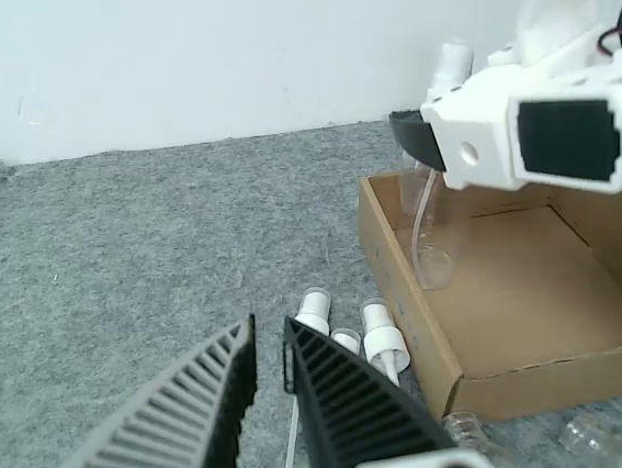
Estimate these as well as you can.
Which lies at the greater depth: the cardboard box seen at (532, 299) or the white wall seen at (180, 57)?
the white wall
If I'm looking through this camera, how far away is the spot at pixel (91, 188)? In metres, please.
0.488 m
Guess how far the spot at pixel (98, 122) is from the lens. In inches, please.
22.2 in
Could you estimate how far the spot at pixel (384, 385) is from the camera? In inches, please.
4.3 in
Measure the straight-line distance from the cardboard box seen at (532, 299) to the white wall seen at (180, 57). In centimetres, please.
42.1 cm
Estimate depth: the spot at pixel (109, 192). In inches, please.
19.0 in
